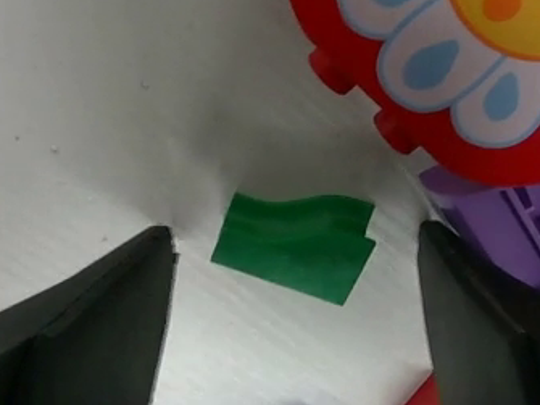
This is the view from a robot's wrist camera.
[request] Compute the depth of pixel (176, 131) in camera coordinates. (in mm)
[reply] 143
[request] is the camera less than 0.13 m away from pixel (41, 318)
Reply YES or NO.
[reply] YES
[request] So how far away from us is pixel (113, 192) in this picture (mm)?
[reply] 154
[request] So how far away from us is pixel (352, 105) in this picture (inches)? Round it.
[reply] 5
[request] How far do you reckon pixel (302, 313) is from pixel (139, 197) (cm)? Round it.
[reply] 5
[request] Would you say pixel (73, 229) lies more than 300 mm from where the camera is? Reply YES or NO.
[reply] NO
